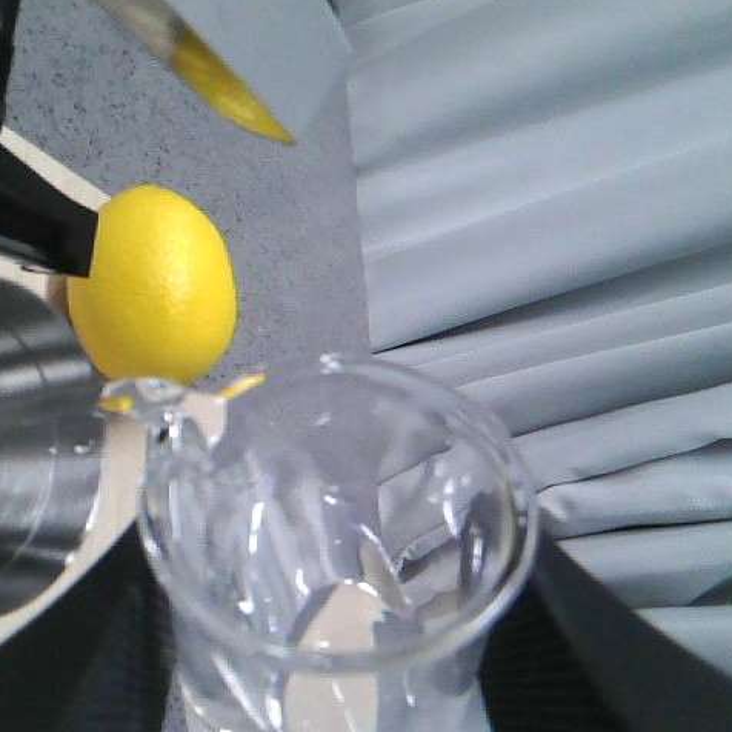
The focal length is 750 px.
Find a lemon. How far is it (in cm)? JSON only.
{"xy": [153, 312], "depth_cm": 27.8}
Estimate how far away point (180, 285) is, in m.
0.284
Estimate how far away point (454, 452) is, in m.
0.109
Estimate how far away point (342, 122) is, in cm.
75.4
